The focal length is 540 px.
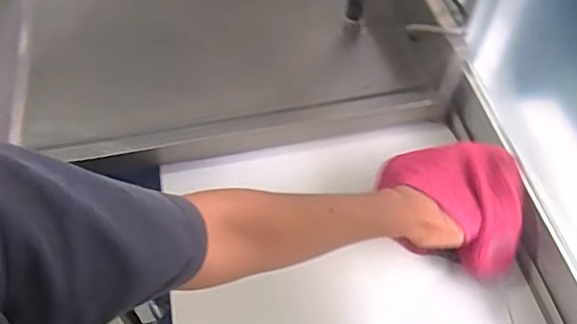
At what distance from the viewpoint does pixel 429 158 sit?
2.082ft

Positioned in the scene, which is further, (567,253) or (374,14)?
(374,14)

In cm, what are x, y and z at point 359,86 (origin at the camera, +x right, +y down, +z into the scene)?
(10.2, -10.8, 77.4)

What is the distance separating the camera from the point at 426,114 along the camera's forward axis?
0.759 m

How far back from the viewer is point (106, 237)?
28.7 cm

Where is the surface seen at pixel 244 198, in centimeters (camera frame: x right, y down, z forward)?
(-3.6, 3.0, 43.9)

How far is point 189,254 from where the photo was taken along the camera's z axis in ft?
1.153

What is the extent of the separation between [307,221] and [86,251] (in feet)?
0.743

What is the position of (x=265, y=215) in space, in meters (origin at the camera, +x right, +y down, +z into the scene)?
(-0.019, 0.044, 0.442)

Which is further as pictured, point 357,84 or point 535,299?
point 357,84

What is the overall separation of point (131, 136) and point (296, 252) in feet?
1.142

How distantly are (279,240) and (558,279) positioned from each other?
0.373m

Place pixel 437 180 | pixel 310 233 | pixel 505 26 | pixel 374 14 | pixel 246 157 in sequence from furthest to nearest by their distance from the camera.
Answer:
pixel 505 26 → pixel 374 14 → pixel 246 157 → pixel 437 180 → pixel 310 233

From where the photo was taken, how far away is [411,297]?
619 millimetres

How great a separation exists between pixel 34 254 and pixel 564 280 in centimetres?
58.0

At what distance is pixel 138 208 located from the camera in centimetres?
32.3

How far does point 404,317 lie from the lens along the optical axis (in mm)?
604

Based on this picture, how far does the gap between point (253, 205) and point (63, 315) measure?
18.6 centimetres

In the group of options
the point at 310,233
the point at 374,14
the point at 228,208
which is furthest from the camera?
the point at 374,14

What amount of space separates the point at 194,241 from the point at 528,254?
0.454 meters

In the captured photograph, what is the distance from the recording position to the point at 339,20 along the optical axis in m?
0.887

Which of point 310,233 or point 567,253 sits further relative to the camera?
point 567,253

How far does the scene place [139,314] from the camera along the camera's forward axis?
124.0 centimetres
